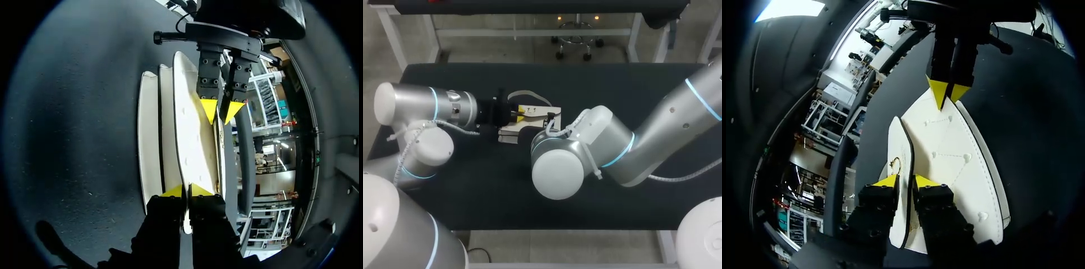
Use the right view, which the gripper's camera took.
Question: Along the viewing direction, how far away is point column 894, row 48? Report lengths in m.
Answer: 1.420 m

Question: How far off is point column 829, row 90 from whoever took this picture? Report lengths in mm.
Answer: 3884 mm

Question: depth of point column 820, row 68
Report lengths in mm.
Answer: 3916 mm

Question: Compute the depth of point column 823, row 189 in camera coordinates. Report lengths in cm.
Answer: 400.8 cm

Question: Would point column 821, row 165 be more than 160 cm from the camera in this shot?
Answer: yes

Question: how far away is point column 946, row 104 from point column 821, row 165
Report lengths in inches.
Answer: 209.7 in

